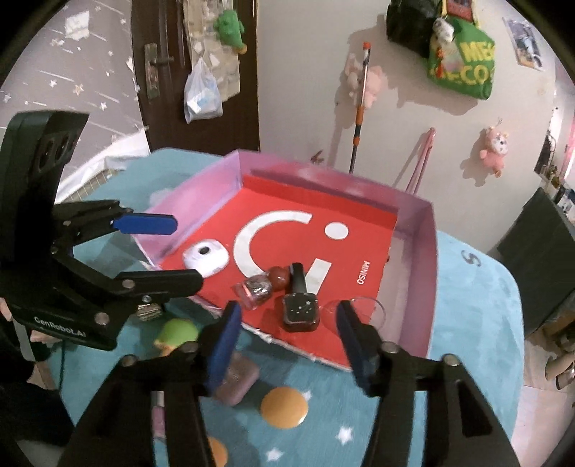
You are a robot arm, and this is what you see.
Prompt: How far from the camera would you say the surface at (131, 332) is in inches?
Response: 8 inches

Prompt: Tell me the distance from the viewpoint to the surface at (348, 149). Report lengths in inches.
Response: 46 inches

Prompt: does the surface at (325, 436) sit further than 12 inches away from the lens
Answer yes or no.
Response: no

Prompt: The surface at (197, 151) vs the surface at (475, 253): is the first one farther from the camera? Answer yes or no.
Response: yes

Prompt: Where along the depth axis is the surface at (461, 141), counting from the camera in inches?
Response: 30 inches

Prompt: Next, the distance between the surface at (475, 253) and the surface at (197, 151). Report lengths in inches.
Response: 47 inches

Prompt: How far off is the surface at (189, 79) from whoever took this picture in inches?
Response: 27 inches

